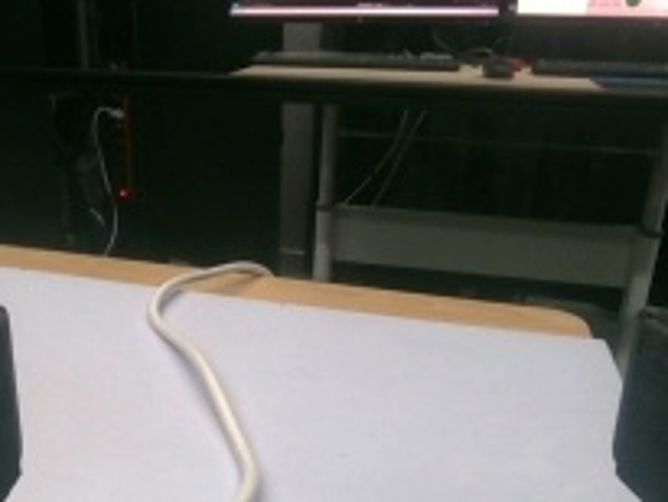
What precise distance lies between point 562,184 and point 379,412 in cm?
193.4

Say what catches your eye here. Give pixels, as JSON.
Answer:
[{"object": "cable", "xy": [236, 431]}]

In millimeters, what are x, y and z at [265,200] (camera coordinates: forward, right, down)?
(2225, -221, -157)

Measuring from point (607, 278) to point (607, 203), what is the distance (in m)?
0.329

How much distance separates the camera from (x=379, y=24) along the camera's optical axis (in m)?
1.741

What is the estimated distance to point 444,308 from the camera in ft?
1.766

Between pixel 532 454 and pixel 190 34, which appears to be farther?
pixel 190 34

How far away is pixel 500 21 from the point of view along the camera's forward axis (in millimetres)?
1703

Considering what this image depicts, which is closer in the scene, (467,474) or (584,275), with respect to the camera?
(467,474)

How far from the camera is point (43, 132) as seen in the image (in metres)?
1.710

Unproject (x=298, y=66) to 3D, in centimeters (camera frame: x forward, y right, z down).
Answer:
(160.1, -8.6, -40.7)

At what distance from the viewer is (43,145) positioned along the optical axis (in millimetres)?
1717

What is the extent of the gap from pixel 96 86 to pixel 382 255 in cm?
101.0

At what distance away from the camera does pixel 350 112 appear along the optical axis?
7.256ft

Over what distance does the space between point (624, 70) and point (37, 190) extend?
133.6 centimetres

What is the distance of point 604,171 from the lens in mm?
2128

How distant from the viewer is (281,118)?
2076mm

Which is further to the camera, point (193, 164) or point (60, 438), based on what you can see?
point (193, 164)
